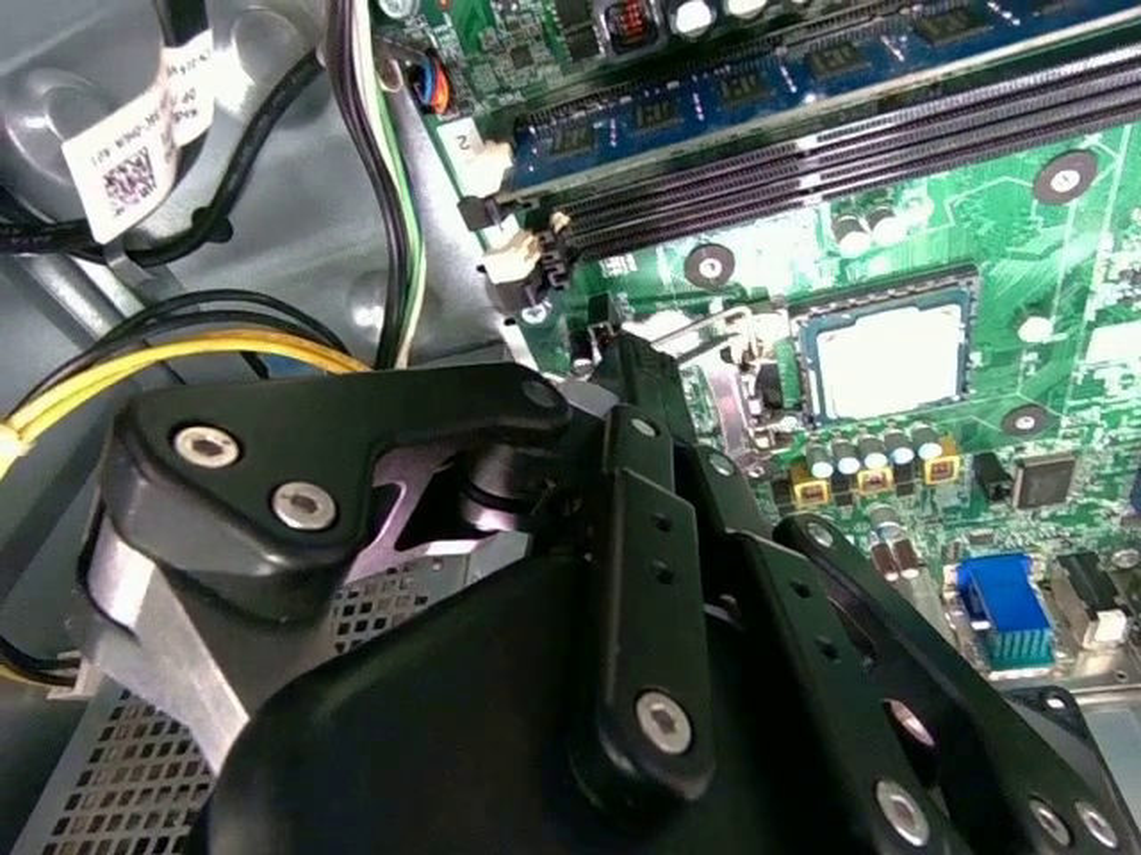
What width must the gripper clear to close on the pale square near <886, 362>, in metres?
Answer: around 0.039 metres
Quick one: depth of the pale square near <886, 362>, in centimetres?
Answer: around 17.6 centimetres
